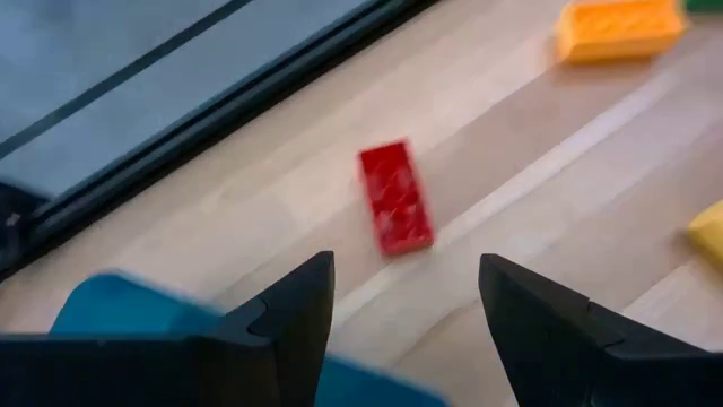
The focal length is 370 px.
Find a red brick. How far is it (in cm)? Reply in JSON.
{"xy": [395, 197], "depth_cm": 21.4}
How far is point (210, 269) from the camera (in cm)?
23.6
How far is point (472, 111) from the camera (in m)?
0.250
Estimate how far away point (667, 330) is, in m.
0.191
